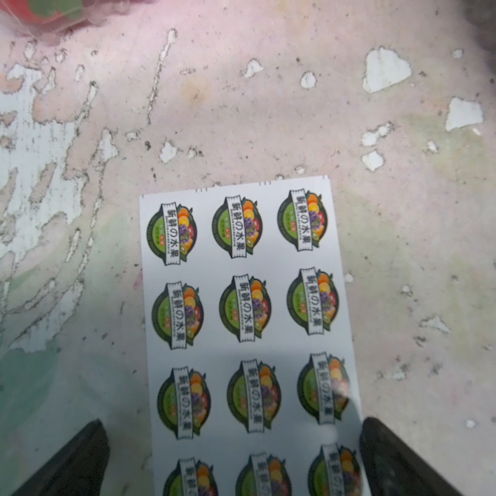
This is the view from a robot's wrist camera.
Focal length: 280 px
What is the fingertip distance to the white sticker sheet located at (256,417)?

0.008 metres

